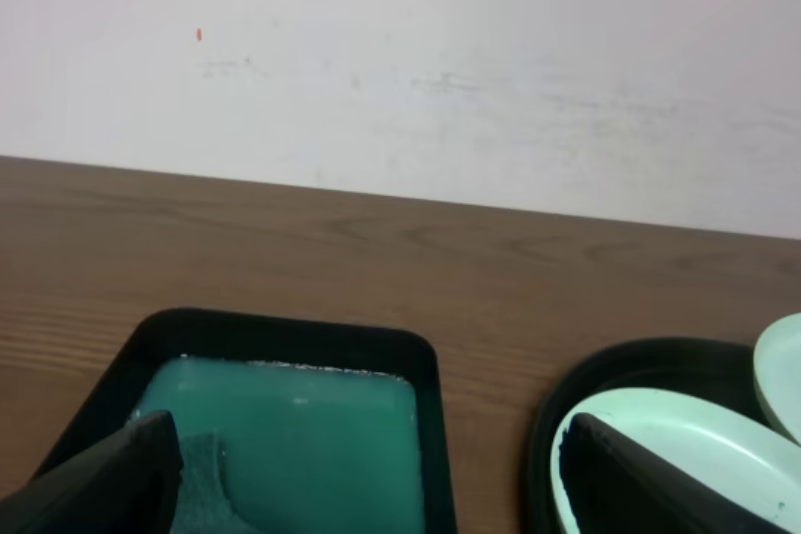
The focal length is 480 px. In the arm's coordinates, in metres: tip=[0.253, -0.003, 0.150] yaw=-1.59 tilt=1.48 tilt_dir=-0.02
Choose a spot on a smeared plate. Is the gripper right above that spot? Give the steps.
Smeared plate: pixel (726, 450)
Spot straight below the gripper: below the image
Error right in the image ~ 0.238 m
Error up in the image ~ 0.133 m
Image right, in the arm's axes = (cos(yaw), sin(yaw)) = (cos(-1.59), sin(-1.59)) = (-0.019, -1.000)
Image up, in the arm's axes = (-sin(yaw), cos(yaw)) = (1.000, -0.019)
Move = error right * image right + error up * image up = 0.238 * (-0.019, -1.000) + 0.133 * (1.000, -0.019) = (0.128, -0.241) m
Target = tip + move = (0.253, -0.003) + (0.128, -0.241) = (0.381, -0.244) m
Length of the move = sqrt(0.128**2 + (-0.241)**2) = 0.273 m
Lined up (within 0.02 m)? 0.273 >= 0.02, so no
